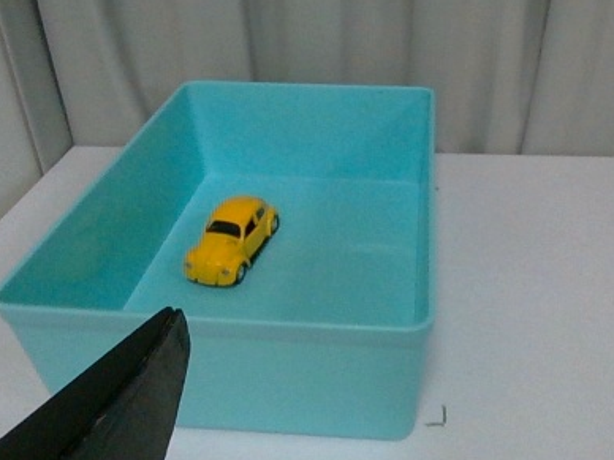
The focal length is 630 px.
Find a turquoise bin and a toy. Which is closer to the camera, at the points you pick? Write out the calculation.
Turquoise bin: pixel (347, 206), depth ≈ 60.2 cm
Toy: pixel (241, 226), depth ≈ 49.5 cm
Compare the depths: 49.5 < 60.2
Answer: toy
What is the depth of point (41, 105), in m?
0.630
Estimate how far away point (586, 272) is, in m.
0.528
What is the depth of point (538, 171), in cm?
69.6
